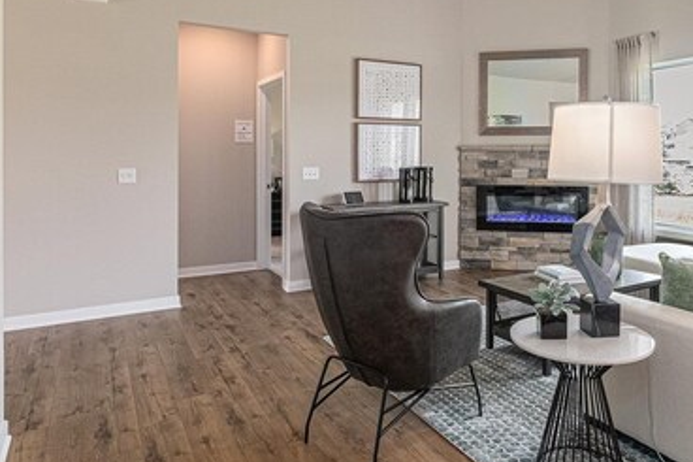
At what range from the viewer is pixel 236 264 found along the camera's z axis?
6.49 metres

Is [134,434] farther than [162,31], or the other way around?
[162,31]

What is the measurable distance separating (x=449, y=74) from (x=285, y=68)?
5.93ft

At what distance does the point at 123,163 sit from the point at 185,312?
1.29 meters

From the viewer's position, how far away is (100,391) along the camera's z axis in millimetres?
3531

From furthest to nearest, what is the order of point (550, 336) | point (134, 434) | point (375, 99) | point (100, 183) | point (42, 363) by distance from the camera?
point (375, 99) → point (100, 183) → point (42, 363) → point (134, 434) → point (550, 336)

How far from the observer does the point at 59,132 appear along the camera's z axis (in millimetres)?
4616

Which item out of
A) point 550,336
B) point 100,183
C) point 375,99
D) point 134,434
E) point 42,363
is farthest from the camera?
point 375,99

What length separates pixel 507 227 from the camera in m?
6.11

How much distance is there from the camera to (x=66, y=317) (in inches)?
190

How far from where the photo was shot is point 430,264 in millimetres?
5824

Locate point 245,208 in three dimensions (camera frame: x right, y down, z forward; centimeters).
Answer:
(-105, -27, 642)

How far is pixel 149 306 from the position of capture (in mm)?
5052

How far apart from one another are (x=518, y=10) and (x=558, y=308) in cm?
483

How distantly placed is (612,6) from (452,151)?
2.44m

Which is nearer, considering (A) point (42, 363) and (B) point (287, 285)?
(A) point (42, 363)

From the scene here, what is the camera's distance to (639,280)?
3168 millimetres

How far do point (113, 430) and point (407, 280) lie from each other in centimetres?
165

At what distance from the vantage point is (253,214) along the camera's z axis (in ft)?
21.2

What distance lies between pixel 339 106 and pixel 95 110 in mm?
2051

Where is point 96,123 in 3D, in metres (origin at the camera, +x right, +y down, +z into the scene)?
(-1.89, -0.86, 4.70)

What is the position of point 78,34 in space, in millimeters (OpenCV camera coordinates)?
(-2001, -1509, 4551)

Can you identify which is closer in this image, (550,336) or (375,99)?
(550,336)
